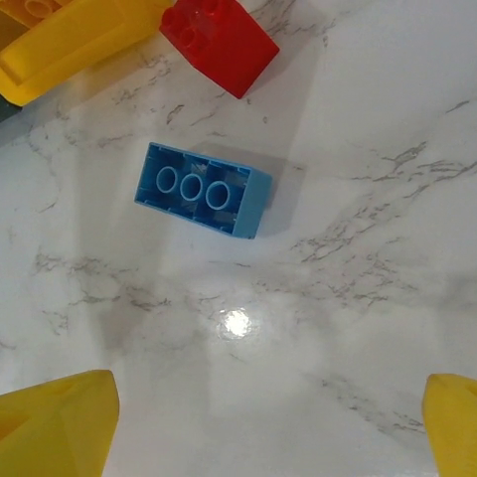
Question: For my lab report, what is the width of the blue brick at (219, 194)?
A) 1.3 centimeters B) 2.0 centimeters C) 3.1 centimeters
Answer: C

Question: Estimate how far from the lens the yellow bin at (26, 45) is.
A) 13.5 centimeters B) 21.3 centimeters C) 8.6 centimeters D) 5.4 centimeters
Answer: B

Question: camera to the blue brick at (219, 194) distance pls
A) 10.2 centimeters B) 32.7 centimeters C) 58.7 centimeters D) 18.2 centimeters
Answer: D

